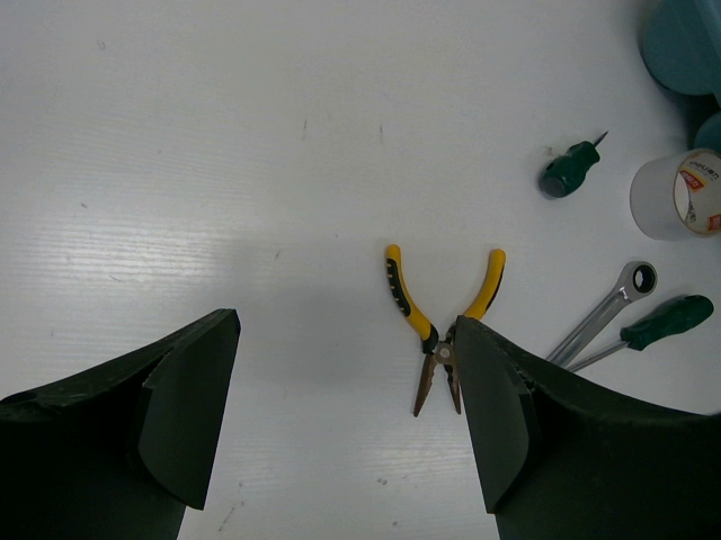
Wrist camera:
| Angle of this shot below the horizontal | 74° |
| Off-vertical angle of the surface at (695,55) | 20° |
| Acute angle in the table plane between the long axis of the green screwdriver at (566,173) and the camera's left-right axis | 45° |
